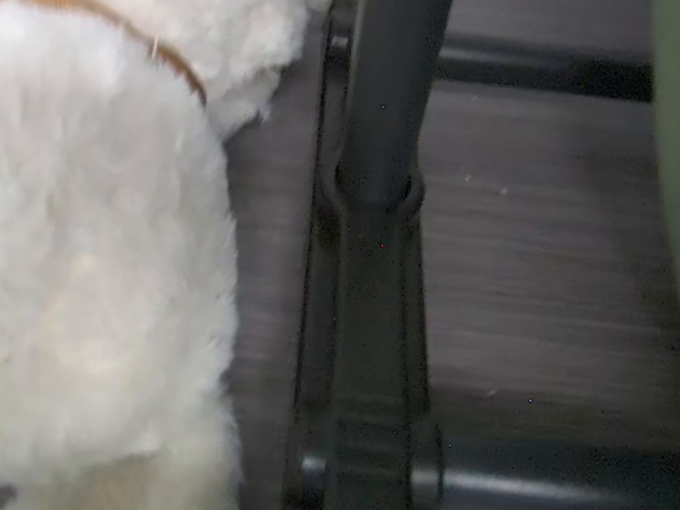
What's the distance from my viewpoint to the surface at (359, 342)? No need to be exact.
Answer:
approx. 17 centimetres
If I'm looking through this camera, how far away is the surface at (576, 242)? No need to be exact.
Answer:
approx. 24 centimetres
Calculate the distance from the surface at (359, 342) to the surface at (216, 372). No need to be exact.
Answer:
approx. 4 centimetres
